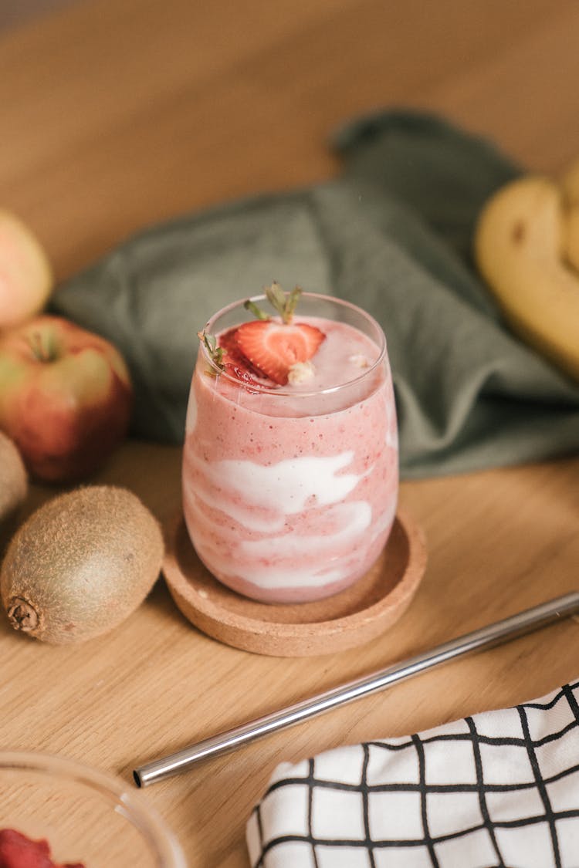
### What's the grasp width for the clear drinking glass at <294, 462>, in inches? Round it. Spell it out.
three inches

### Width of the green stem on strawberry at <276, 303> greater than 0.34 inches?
yes

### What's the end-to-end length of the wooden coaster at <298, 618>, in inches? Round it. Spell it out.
four inches

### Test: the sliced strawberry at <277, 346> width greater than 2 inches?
no

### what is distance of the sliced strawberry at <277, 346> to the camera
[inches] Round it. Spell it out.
twenty-four inches

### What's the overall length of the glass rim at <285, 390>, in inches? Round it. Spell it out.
three inches

